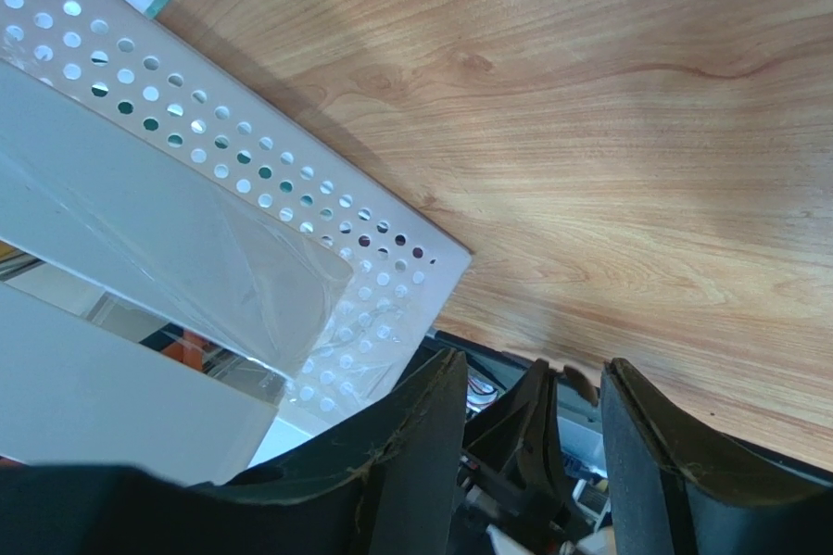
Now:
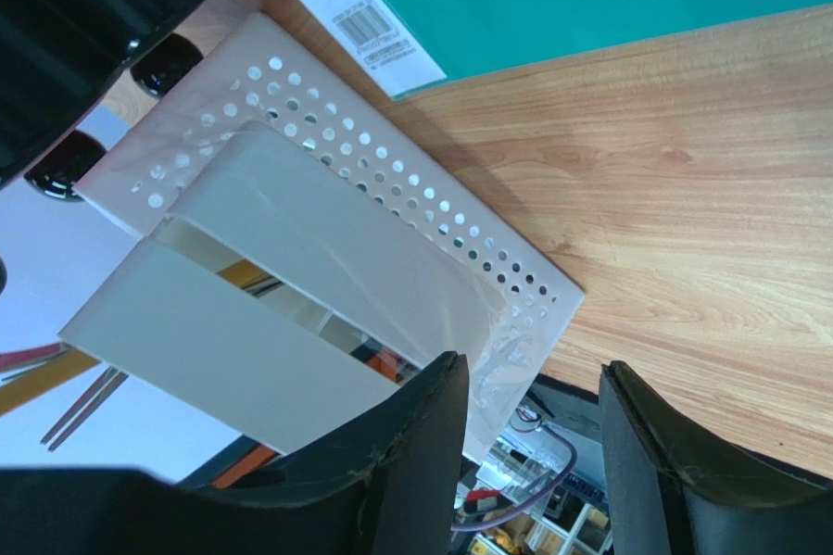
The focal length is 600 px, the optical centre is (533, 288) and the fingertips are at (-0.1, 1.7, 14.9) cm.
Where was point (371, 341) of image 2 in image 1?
[170, 327]
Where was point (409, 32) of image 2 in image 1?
out of view
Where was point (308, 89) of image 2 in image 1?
[92, 23]
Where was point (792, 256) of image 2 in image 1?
[644, 190]
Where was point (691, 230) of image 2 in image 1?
[532, 165]
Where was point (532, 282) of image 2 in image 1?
[403, 243]
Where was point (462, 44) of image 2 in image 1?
out of view
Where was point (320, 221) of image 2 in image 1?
[85, 181]
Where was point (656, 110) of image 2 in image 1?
out of view
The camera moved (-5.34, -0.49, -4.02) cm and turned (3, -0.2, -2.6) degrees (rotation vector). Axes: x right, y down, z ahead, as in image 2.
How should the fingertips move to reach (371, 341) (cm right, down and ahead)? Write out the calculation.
Match in image 1: (170, 327)
Lens distortion: small
Without the rotation = (170, 327) rotated by (-3, 0.2, 2.6) degrees = (169, 342)
Shift in x = 169 - 371 = -202 px
Pixels from centre = 169 - 533 = -364 px
Depth = (focal length · move right - pixels from centre · move ahead) / shift = (600 · (-5.34) - (-364) · (-4.02)) / (-202) = (-3204 - 1463.28) / (-202) = -4667.28 / (-202) = 23.1 cm
Right of the camera = (x - centre x) · depth / focal length = (371 - 533) · 23.1 / 600 = -6.2 cm
Down from the camera = (y - centre y) · depth / focal length = (341 - 288) · 23.1 / 600 = 2.0 cm
From the fingertips = (right, down, depth) - fingertips = (-6.2, 2.0, 23.1) - (-0.1, 1.7, 14.9) = (-6.1, 0.3, 8.2) cm
Between the fingers? no
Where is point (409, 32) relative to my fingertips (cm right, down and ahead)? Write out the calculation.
Match in image 1: out of view, so can't triangulate
Depth by eye ≈ 17.2 cm
Right of the camera = (x - centre x) · depth / focal length = (409 - 533) · 17.2 / 600 = -3.6 cm
Down from the camera = (y - centre y) · depth / focal length = (32 - 288) · 17.2 / 600 = -7.3 cm
From the fingertips = (right, down, depth) - fingertips = (-3.6, -7.3, 17.2) - (-0.1, 1.7, 14.9) = (-3.5, -9.0, 2.3) cm
Between the fingers? no
